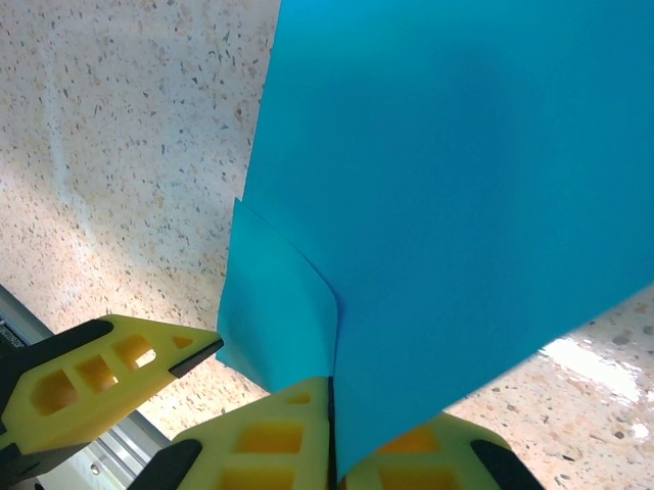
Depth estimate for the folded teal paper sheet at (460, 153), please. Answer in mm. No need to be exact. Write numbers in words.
One hundred one millimetres.
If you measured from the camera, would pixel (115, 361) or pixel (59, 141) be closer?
Pixel (115, 361).
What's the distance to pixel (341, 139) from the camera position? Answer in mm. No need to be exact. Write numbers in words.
One hundred eighteen millimetres.
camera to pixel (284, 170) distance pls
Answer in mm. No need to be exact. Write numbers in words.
One hundred thirty-four millimetres.
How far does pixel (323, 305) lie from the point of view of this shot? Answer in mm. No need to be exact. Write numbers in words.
One hundred forty-two millimetres.
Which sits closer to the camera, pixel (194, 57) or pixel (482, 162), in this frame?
Pixel (482, 162).
